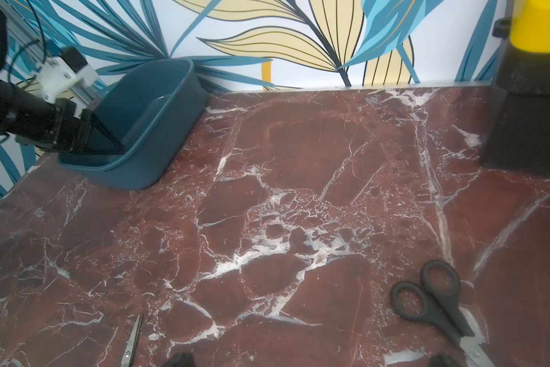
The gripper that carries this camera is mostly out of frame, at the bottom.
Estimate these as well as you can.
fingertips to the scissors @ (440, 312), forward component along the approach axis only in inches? approximately 4.0 inches
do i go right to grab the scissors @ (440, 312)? yes
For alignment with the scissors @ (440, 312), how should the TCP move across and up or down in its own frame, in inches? 4.5 inches to the right, 3.0 inches down
